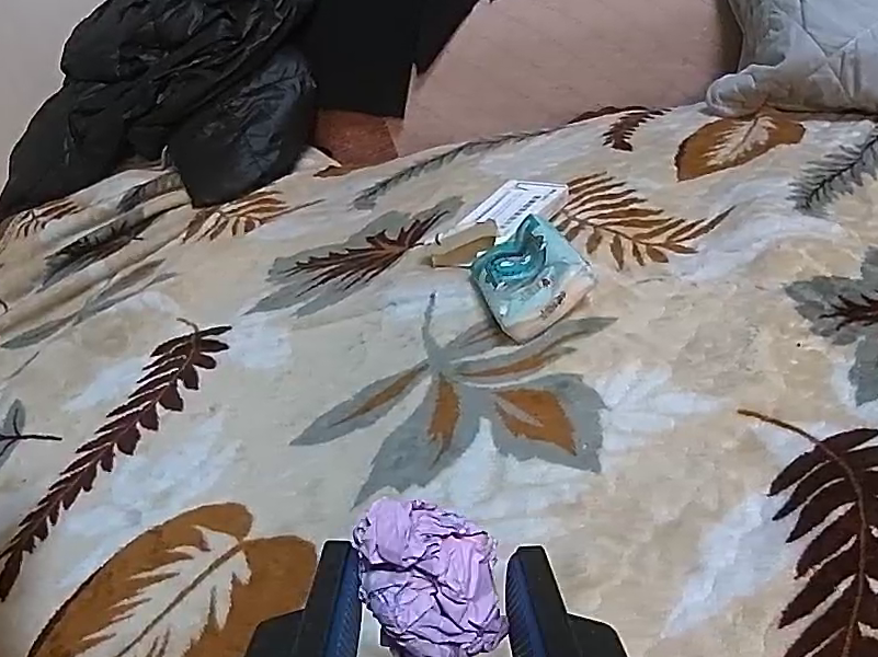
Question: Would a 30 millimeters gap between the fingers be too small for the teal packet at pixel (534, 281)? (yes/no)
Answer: Yes

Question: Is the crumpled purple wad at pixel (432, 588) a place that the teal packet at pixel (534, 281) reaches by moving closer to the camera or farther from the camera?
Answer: Closer

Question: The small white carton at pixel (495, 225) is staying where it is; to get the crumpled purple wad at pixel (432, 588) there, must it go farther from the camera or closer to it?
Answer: Farther

